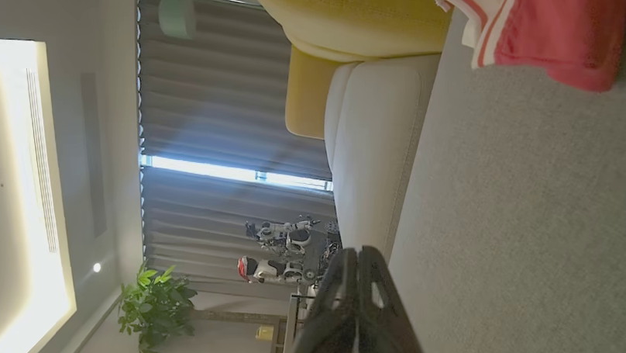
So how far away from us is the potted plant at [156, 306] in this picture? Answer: The estimated depth of the potted plant at [156, 306] from the camera is 3.45 m.
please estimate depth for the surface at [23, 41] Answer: In camera coordinates, the surface at [23, 41] has a depth of 2.73 m.
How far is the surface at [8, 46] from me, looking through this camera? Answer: The surface at [8, 46] lies at roughly 2.62 m from the camera.
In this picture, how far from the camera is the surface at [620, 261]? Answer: The distance between the lens and the surface at [620, 261] is 0.14 m.
